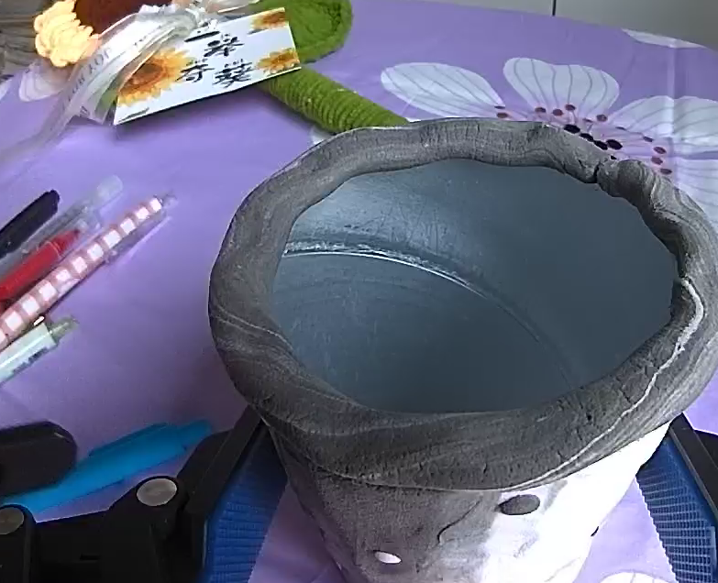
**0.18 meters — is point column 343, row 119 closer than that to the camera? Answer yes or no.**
No

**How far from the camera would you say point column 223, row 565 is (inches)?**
It's about 3.2 inches away.

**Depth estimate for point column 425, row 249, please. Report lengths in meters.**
Roughly 0.113 meters.

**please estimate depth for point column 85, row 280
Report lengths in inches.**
Maybe 8.8 inches.

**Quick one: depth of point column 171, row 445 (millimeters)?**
163 millimeters or so.

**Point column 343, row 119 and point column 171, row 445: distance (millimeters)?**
About 170 millimeters.

